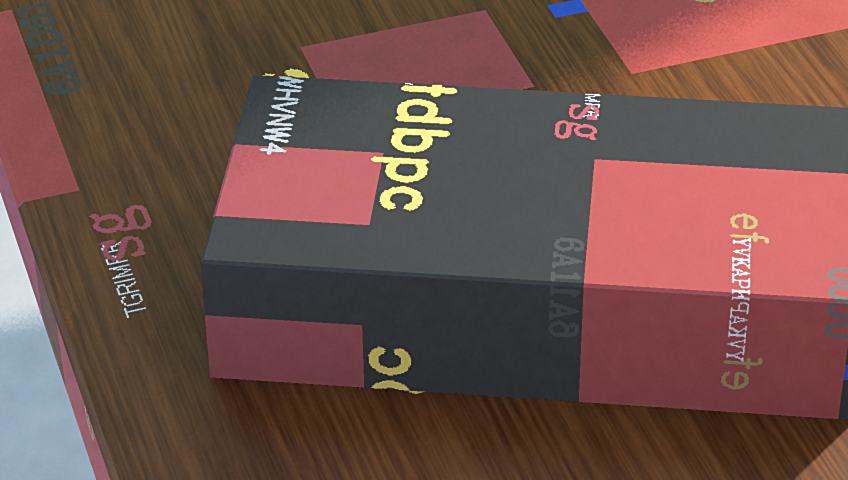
Operator: Estimate depth: the point at (x=742, y=373). Round it. Answer in a sentence.
Robot: I'd estimate 26 inches.
Operator: How far from the camera would you say the point at (x=690, y=404) is? Round it. Answer in a sentence.
Robot: The camera is 26 inches from the point at (x=690, y=404).
Operator: How far is the point at (x=527, y=197) from where the picture was taken? Round it. Answer in a sentence.
Robot: I'd estimate 26 inches.
Operator: I need to know: is the point at (x=563, y=268) over 20 inches from the camera? Write 1 for yes and 0 for no.
Robot: 1
Operator: How much is the distance from the point at (x=742, y=373) to the point at (x=221, y=341)? Round it. Tell me briefly.
Robot: Estimated: 6 inches.
